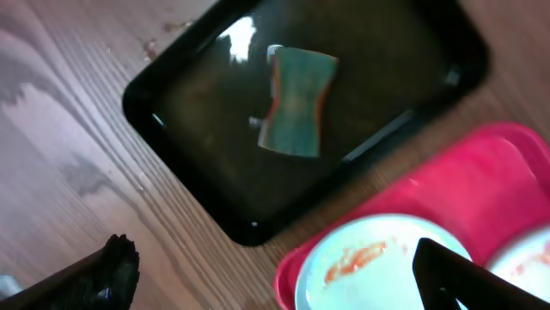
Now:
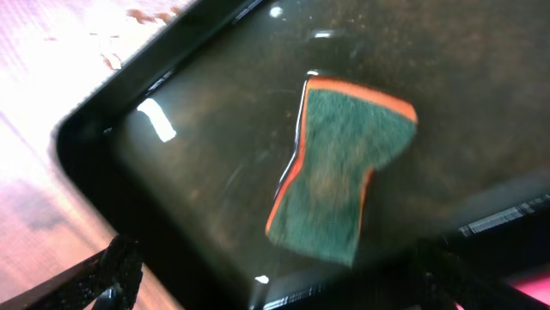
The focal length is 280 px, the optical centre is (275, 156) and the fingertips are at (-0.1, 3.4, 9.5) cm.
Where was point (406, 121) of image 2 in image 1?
[332, 62]
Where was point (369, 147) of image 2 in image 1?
[314, 79]
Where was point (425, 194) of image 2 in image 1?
[354, 114]
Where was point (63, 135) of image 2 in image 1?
[129, 93]
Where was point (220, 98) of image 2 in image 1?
[223, 72]
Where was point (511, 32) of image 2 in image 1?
[376, 13]
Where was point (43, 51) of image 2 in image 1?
[104, 54]
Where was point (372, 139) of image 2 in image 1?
[315, 74]
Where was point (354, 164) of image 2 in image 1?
[307, 90]
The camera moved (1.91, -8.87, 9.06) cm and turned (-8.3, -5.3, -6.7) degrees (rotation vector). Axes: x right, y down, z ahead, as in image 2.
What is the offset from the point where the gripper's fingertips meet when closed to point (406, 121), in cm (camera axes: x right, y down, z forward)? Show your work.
In image 1: (332, 62)
Lens distortion: small
Corrected for the turn = (332, 62) rotated by (8.3, 5.3, 6.7) degrees = (378, 21)
Disparity in y = 21 - 121 = -100 px
Pixels from centre = 21 - 156 = -135 px
Depth = (focal length * move down - pixels from centre * move ahead) / disparity = (280 * (-8.87) - (-135) * 9.06) / (-100) = (-2483.6 - (-1223.1)) / (-100) = -1260.5 / (-100) = 12.6 cm
Right of the camera = (x - centre x) * depth / focal length = (406 - 275) * 12.6 / 280 = 5.9 cm
Down from the camera = (y - centre y) * depth / focal length = (121 - 156) * 12.6 / 280 = -1.6 cm
Offset = (right, down, depth) - fingertips = (5.9, -1.6, 12.6) - (-0.1, 3.4, 9.5) = (6.0, -5.0, 3.1) cm
Is that point where the fingertips would close? no
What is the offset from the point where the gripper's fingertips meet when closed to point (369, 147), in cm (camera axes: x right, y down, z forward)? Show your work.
In image 1: (314, 79)
Lens distortion: small
Corrected for the turn = (314, 79) rotated by (8.3, 5.3, 6.7) degrees = (355, 38)
Disparity in y = 38 - 147 = -109 px
Pixels from centre = 38 - 156 = -118 px
Depth = (focal length * move down - pixels from centre * move ahead) / disparity = (280 * (-8.87) - (-118) * 9.06) / (-109) = (-2483.6 - (-1069.08)) / (-109) = -1414.52 / (-109) = 13.0 cm
Right of the camera = (x - centre x) * depth / focal length = (369 - 275) * 13.0 / 280 = 4.4 cm
Down from the camera = (y - centre y) * depth / focal length = (147 - 156) * 13.0 / 280 = -0.4 cm
Offset = (right, down, depth) - fingertips = (4.4, -0.4, 13.0) - (-0.1, 3.4, 9.5) = (4.5, -3.8, 3.5) cm
Is that point where the fingertips would close? no
